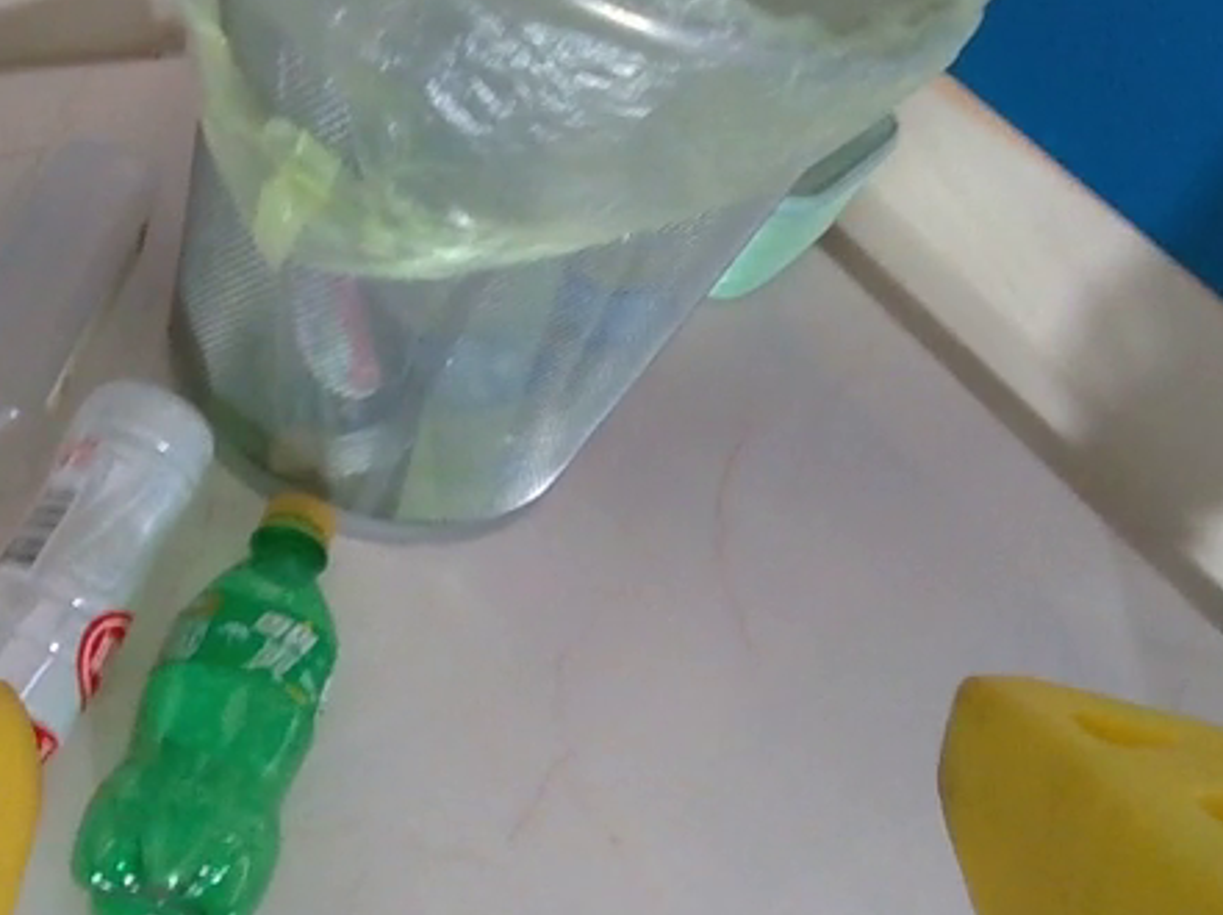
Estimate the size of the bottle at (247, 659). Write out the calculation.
Physical size ≈ 15.8 cm
Endpoints: (152, 913), (307, 500)
Size in pixels = √((307 - 152)² + (913 - 500)²) = 441 px
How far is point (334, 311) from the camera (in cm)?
39.9
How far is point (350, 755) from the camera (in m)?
0.413
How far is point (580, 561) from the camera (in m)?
0.518
